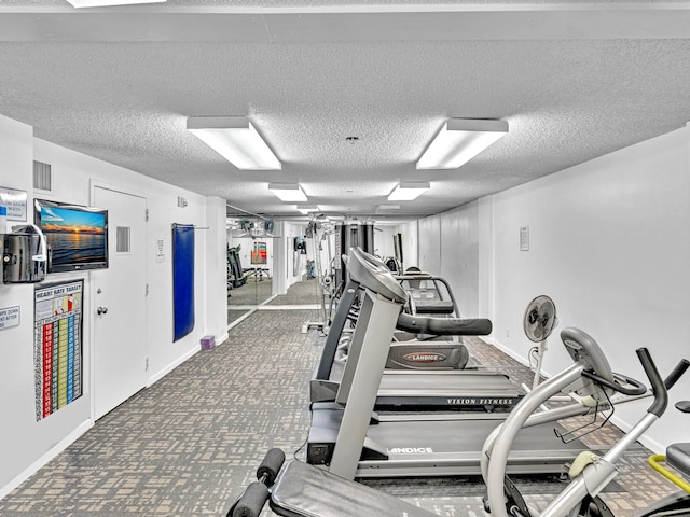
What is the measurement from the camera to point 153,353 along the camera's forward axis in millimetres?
4812

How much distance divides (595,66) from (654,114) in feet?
3.48

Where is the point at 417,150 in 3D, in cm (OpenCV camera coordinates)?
(63, -94, 357)

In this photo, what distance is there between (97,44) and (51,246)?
201cm

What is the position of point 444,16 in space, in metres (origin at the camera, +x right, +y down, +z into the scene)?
(0.35, -0.85, 1.46)

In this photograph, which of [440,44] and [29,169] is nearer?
[440,44]

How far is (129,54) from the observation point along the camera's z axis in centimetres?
177

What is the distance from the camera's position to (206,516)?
7.80 feet

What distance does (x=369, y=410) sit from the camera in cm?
225

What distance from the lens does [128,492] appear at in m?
2.62

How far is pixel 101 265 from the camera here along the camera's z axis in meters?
3.71

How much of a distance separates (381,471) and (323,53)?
2.43m

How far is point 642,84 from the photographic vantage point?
6.89 feet

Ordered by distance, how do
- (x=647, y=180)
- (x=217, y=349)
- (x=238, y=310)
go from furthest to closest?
(x=238, y=310)
(x=217, y=349)
(x=647, y=180)

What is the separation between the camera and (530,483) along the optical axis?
8.95 feet

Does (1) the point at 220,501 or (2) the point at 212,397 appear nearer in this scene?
(1) the point at 220,501

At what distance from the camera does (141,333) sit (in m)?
4.53

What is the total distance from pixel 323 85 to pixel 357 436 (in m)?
1.89

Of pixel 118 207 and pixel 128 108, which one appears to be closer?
pixel 128 108

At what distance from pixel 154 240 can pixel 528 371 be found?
4.77 metres

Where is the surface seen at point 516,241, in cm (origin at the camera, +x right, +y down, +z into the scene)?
(235, -23, 566)

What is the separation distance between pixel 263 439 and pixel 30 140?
9.00ft

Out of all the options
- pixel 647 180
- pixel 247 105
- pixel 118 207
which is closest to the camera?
pixel 247 105
